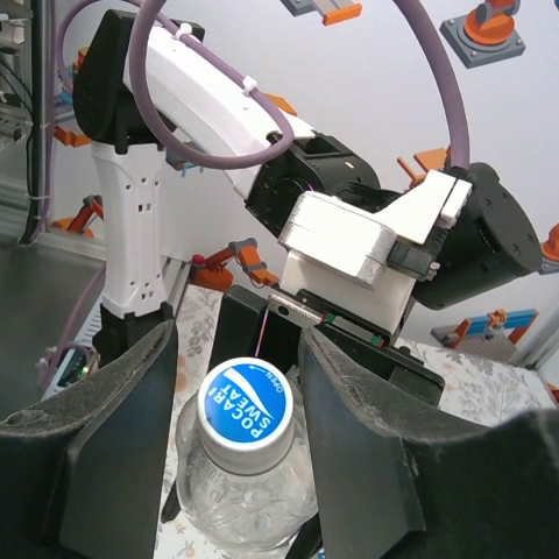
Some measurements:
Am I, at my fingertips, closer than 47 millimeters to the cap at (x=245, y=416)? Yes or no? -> Yes
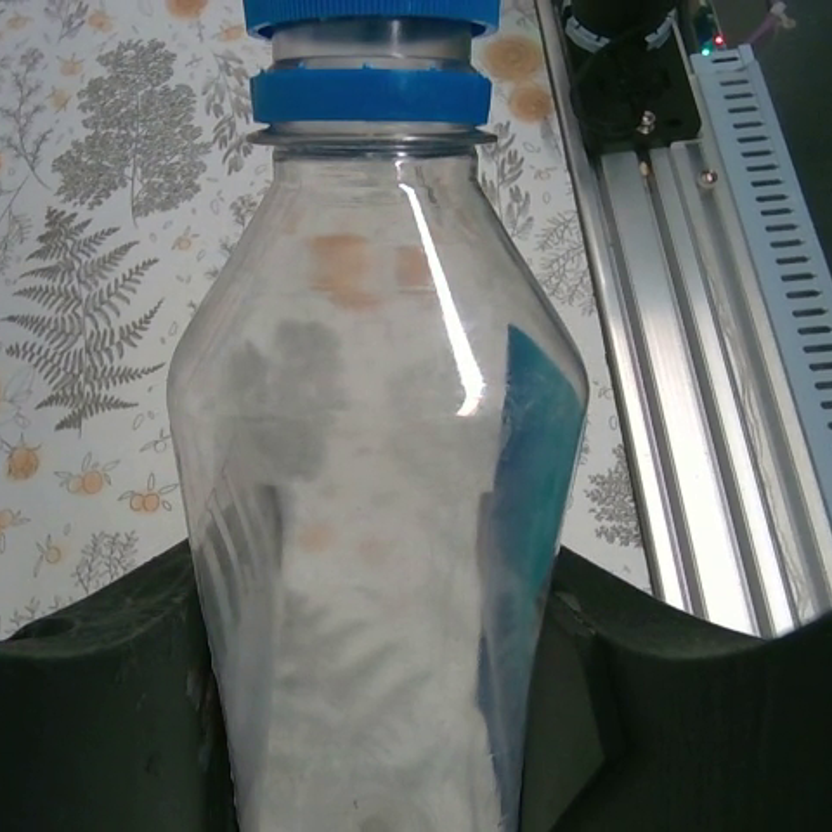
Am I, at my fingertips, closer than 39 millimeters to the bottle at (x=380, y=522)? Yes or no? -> No
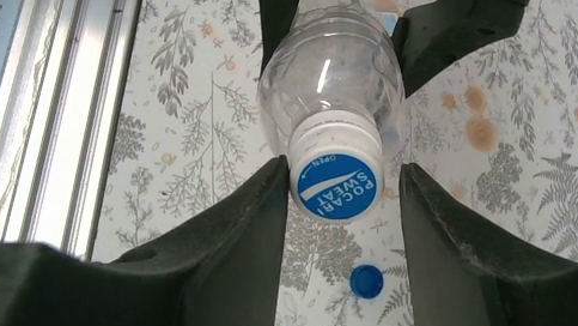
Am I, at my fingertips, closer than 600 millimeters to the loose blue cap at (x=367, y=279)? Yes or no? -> Yes
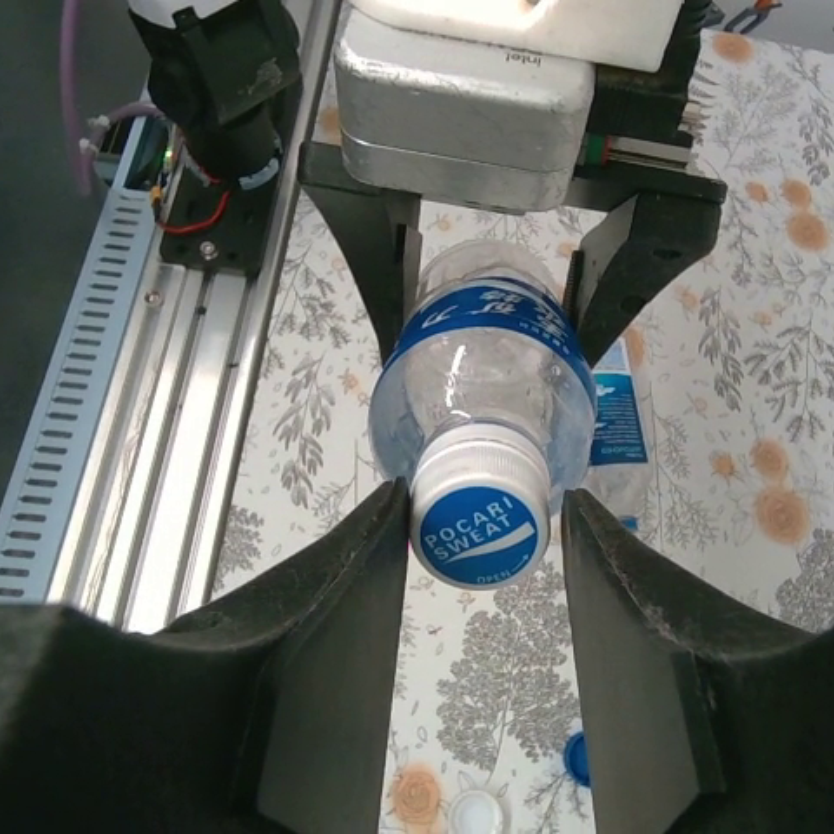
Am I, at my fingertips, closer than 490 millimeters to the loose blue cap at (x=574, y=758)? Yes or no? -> Yes
